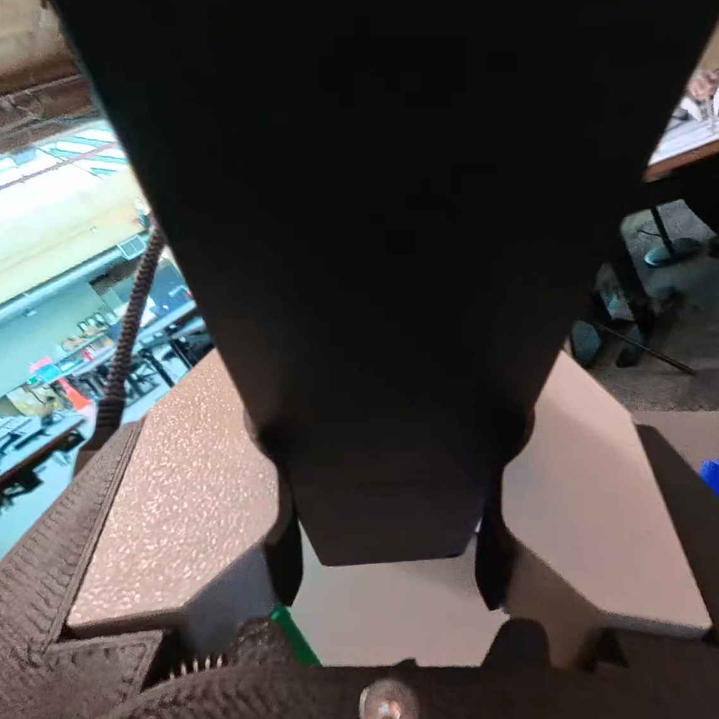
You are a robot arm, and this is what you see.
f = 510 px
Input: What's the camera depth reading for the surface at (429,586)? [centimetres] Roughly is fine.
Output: The surface at (429,586) sits about 49cm away.
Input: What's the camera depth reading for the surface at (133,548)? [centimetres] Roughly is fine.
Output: The surface at (133,548) sits about 7cm away.
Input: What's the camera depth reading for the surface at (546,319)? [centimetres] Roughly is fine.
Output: The surface at (546,319) sits about 7cm away.
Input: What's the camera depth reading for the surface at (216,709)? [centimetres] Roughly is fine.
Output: The surface at (216,709) sits about 5cm away.
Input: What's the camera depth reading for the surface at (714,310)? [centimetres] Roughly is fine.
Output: The surface at (714,310) sits about 188cm away.
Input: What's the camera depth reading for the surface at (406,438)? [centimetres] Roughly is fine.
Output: The surface at (406,438) sits about 9cm away.
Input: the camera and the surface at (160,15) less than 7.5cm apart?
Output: yes
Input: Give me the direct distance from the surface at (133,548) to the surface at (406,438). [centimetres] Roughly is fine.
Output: 4cm
